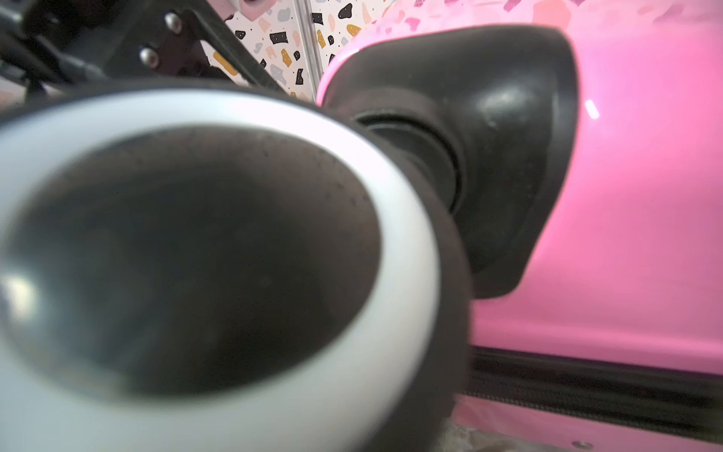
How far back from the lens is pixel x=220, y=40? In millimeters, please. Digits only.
130

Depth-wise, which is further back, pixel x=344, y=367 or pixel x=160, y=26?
pixel x=160, y=26

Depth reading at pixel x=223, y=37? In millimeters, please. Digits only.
130

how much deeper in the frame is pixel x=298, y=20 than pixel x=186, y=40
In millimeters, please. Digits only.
564

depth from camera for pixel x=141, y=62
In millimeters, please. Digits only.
111

